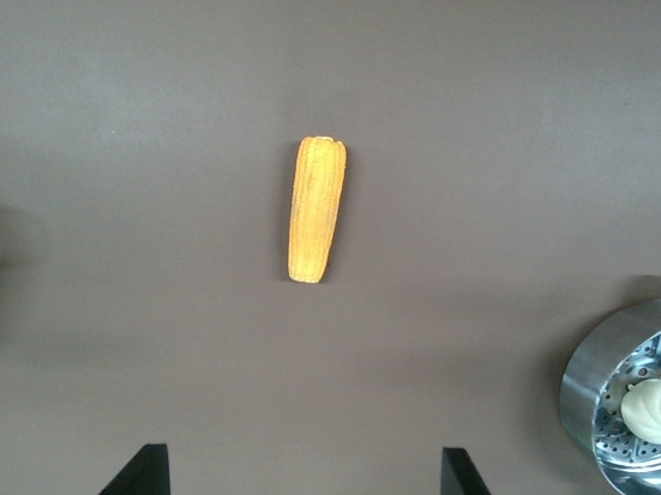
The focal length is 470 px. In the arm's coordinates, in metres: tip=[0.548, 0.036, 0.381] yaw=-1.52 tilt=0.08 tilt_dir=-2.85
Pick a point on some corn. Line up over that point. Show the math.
Corn: pixel (319, 173)
Where the gripper would land: (320, 280)
Gap right in the image ≈ 0.002 m
Gap up in the image ≈ 0.113 m
Image right, in the arm's axes = (cos(yaw), sin(yaw)) = (cos(-1.52), sin(-1.52)) = (0.051, -0.999)
Image up, in the arm's axes = (-sin(yaw), cos(yaw)) = (0.999, 0.051)
Move = gap right × image right + gap up × image up = 0.002 × (0.051, -0.999) + 0.113 × (0.999, 0.051) = (0.113, 0.004) m
New position = tip + move = (0.548, 0.036) + (0.113, 0.004) = (0.661, 0.040) m
Length of the move = √(0.113² + 0.004²) = 0.113 m
Lined up to begin with (within 0.02 m)? 0.113 ≥ 0.02, so no
